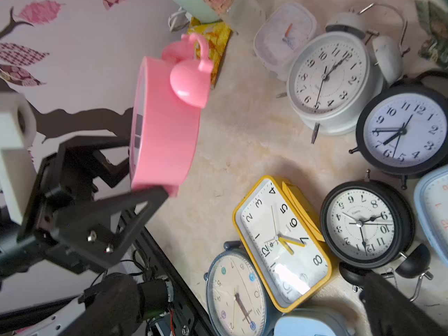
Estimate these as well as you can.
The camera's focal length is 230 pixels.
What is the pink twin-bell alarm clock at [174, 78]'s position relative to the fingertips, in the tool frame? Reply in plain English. Move the gripper 2.3 inches to the left, 2.3 inches up and 4.5 inches forward.
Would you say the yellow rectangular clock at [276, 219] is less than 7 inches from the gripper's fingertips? Nope
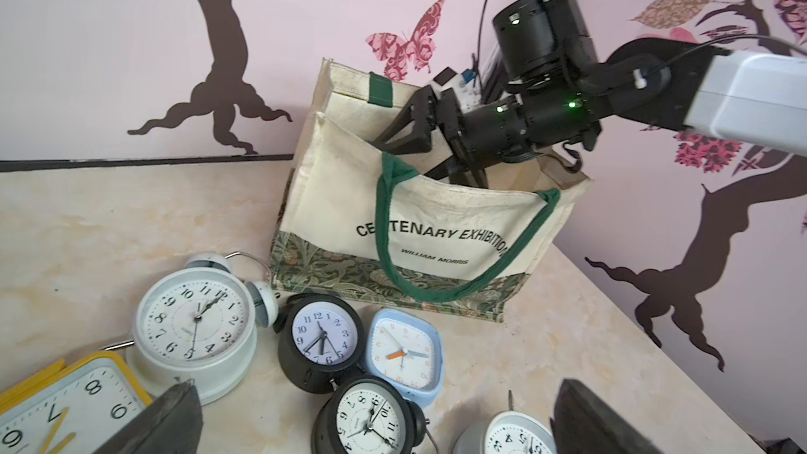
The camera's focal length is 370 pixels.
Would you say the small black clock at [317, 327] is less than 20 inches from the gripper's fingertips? Yep
